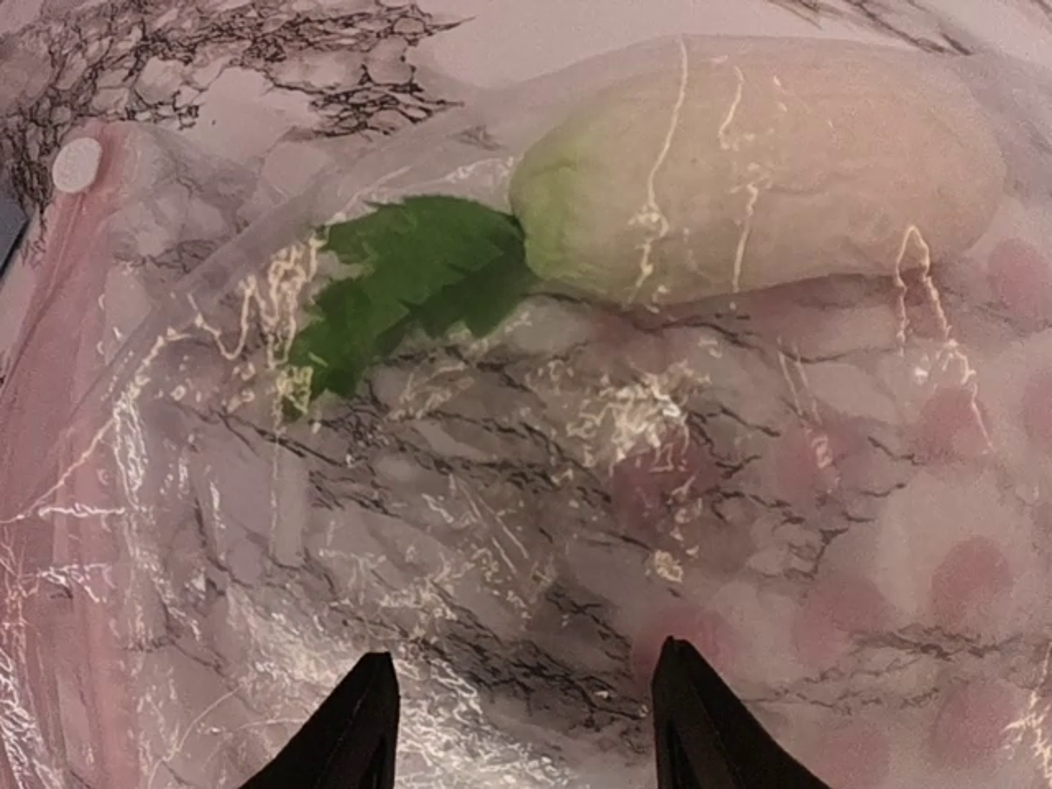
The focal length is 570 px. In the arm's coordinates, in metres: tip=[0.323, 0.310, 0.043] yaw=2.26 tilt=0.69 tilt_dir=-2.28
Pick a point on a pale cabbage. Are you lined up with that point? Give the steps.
Pale cabbage: at (756, 173)
Spot straight below the gripper: (542, 637)
Offset right in the picture ≈ 0.045 m
Offset up in the picture ≈ 0.087 m
Picture right, in the arm's axes = (cos(yaw), sin(yaw)) = (cos(2.26), sin(2.26)) = (-0.636, 0.772)
Picture up, in the arm's axes = (-sin(yaw), cos(yaw)) = (-0.772, -0.636)
Move = offset right · picture right + offset up · picture up = 0.045 · (-0.636, 0.772) + 0.087 · (-0.772, -0.636) = (-0.096, -0.021) m
Target = tip + move = (0.323, 0.310) + (-0.096, -0.021) = (0.227, 0.289) m
Distance to move = √((-0.096)² + (-0.021)²) = 0.098 m
Lined up (within 0.02 m)? 0.098 ≥ 0.02, so no
